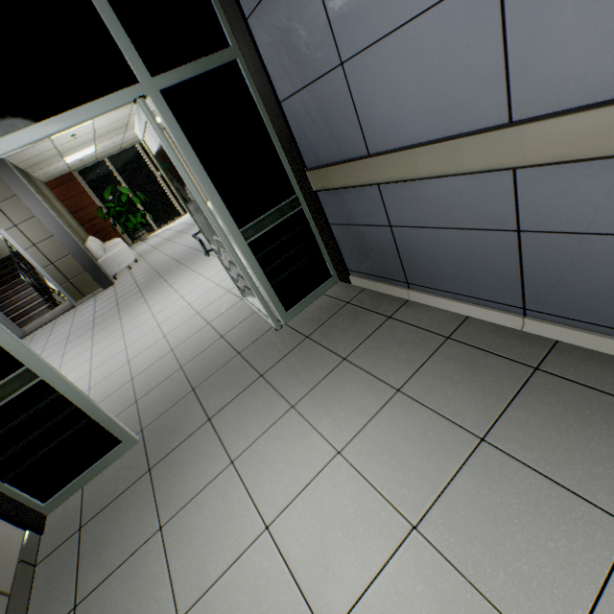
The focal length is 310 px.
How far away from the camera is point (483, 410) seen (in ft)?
5.03

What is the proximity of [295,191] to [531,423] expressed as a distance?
2300mm

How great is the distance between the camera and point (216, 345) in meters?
3.18

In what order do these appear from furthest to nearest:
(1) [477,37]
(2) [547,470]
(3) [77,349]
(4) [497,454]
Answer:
(3) [77,349], (4) [497,454], (2) [547,470], (1) [477,37]

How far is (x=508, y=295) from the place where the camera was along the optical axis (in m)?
1.75

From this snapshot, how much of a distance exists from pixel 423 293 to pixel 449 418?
1.00 metres

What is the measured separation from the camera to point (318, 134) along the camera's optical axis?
2.13 meters

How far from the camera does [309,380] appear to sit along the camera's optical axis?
221 centimetres

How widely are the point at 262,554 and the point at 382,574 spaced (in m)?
0.56

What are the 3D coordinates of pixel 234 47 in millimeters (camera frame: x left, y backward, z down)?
(509, -2158, -1824)

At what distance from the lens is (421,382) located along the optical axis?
1808 mm

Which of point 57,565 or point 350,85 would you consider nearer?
point 350,85

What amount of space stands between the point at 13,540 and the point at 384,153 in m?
3.26

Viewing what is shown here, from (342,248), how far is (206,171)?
1.28 m

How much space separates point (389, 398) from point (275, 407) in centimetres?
79

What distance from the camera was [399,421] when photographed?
167cm

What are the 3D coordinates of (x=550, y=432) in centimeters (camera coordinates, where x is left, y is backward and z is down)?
(-106, -134, 55)

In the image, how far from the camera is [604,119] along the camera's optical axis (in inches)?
39.1

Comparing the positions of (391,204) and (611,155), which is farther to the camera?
(391,204)

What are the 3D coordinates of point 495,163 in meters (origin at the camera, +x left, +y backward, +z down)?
(-0.81, -1.32, -0.62)

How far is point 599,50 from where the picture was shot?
95 centimetres

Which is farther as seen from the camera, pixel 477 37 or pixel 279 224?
pixel 279 224

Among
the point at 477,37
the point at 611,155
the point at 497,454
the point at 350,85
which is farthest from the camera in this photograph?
the point at 350,85
